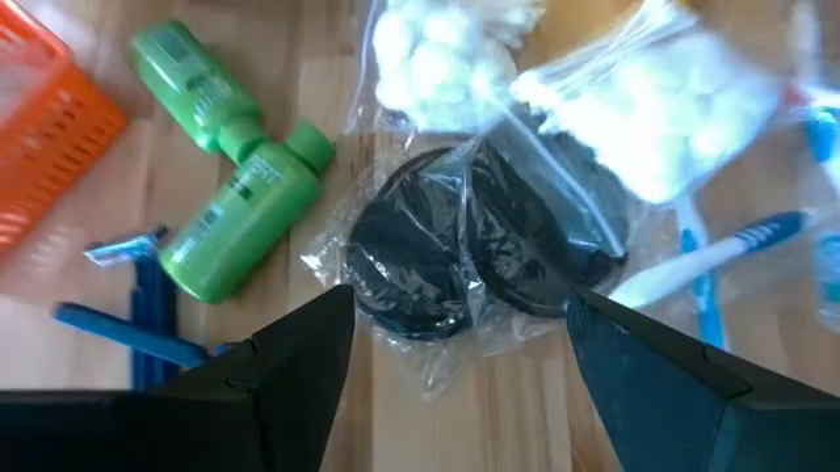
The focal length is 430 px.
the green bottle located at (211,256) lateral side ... left
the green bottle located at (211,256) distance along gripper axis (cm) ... 8.8
